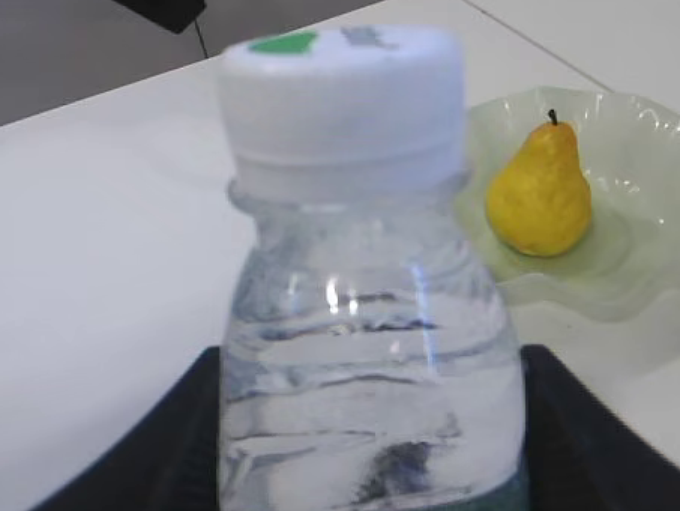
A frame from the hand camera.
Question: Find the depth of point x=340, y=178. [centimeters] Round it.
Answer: 9 centimeters

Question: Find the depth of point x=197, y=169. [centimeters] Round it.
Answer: 67 centimeters

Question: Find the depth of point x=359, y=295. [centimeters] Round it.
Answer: 10 centimeters

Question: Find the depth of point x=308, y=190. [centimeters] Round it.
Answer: 9 centimeters

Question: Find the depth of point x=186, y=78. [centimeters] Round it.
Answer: 80 centimeters

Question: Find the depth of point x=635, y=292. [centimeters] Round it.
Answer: 47 centimeters

